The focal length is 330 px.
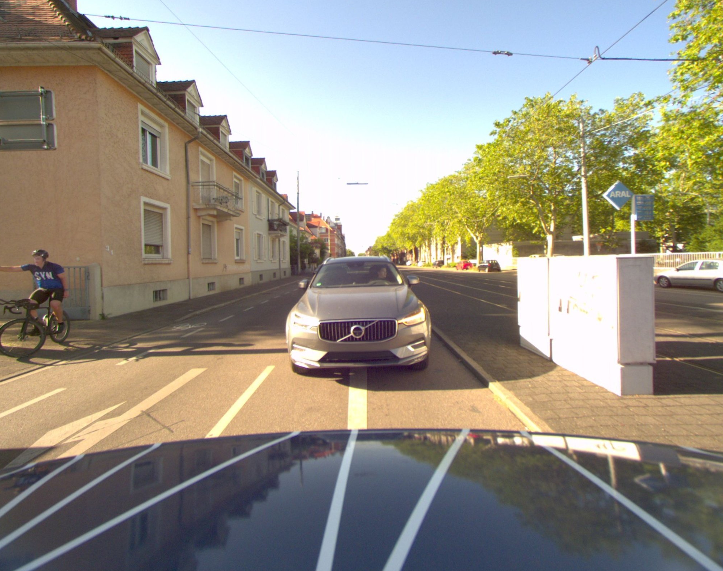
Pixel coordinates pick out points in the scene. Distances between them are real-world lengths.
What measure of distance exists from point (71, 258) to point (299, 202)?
3040 cm

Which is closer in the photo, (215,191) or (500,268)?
(215,191)

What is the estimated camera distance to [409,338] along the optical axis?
409 cm

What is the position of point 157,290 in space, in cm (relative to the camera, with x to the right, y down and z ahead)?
(-734, 17, 1165)

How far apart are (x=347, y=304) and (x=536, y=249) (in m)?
45.9

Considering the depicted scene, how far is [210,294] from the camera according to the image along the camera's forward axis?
1586 cm

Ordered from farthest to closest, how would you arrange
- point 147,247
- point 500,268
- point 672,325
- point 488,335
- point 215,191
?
point 500,268, point 215,191, point 147,247, point 672,325, point 488,335

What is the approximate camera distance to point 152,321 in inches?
382

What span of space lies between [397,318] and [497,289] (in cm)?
1334

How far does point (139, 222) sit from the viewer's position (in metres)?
10.7

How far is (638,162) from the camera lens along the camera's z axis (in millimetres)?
24161

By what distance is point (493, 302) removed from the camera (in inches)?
457

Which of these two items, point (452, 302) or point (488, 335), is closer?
point (488, 335)

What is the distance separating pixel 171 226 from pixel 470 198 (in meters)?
39.2

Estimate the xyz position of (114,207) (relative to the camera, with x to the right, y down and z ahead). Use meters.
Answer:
(-7.43, -2.33, 9.56)

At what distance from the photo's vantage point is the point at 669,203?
40674 millimetres

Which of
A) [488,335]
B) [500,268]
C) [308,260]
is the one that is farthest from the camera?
[308,260]

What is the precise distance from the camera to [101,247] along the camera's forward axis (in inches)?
360

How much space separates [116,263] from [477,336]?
1031cm

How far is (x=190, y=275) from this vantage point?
13825 mm

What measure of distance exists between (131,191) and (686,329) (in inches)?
589

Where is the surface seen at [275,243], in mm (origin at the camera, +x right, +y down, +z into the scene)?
(-7661, -3754, 28775)

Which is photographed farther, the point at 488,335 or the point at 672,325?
the point at 672,325
